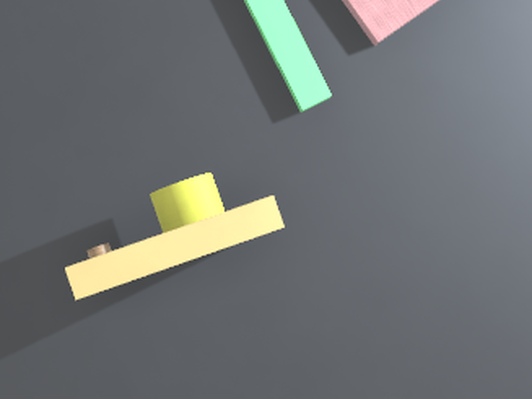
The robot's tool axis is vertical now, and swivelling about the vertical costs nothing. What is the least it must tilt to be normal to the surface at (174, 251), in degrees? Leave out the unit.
0

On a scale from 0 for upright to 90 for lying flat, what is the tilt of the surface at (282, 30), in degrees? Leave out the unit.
90

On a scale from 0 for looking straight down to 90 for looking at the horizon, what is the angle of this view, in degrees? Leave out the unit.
6

